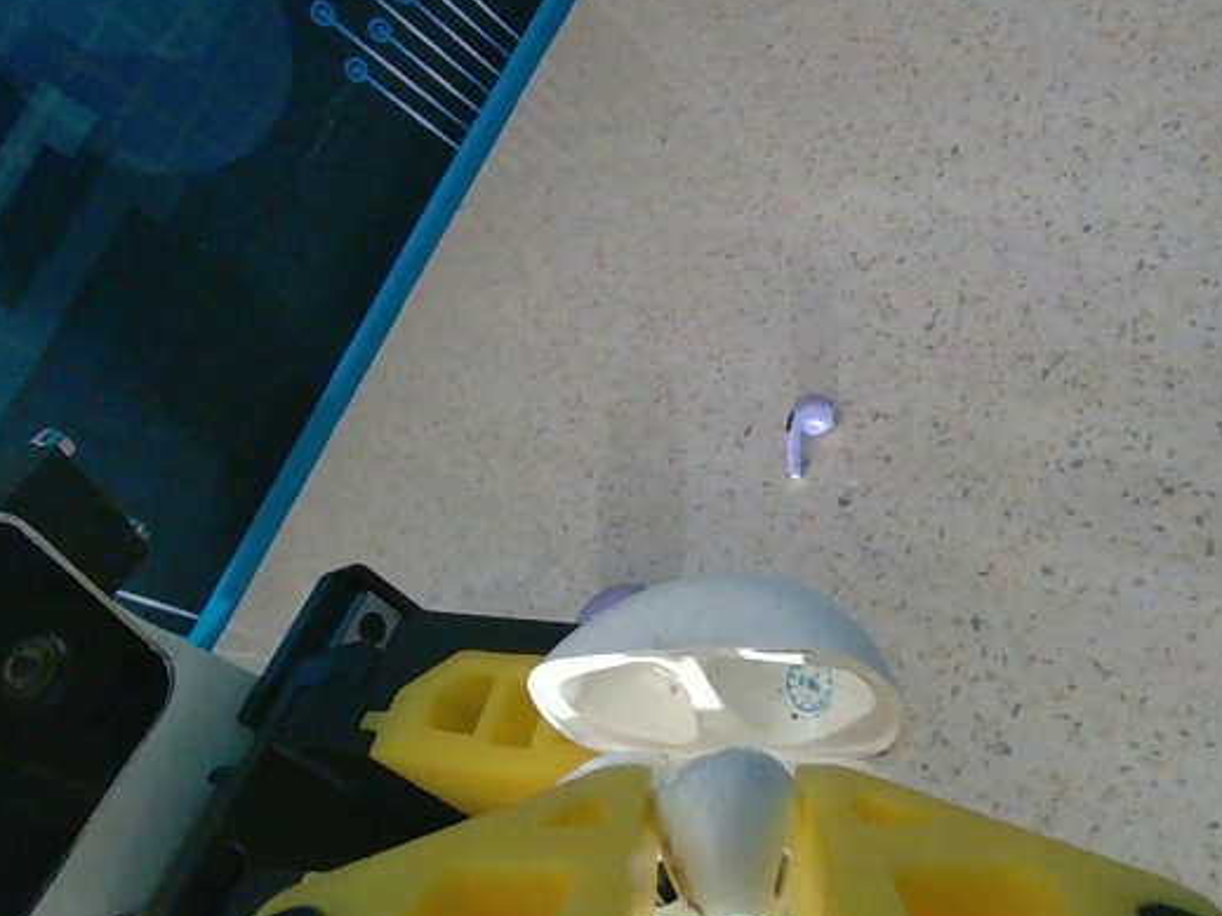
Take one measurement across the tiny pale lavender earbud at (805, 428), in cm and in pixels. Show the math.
Physical size ≈ 2.8 cm
Opposite edges: (786, 458), (826, 397)
Apparent size = √((826 − 786)² + (458 − 397)²) = 73 px
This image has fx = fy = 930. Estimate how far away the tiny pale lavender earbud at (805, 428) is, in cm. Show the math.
Distance from the camera = focal length × physical size / apparent size = 930 × 2.8 / 73 = 35.7 cm
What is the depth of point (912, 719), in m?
0.282
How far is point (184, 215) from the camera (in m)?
0.653
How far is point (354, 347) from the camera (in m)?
0.740
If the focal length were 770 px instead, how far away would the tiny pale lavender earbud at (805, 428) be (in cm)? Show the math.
Distance from the camera = focal length × physical size / apparent size = 770 × 2.8 / 73 = 29.5 cm
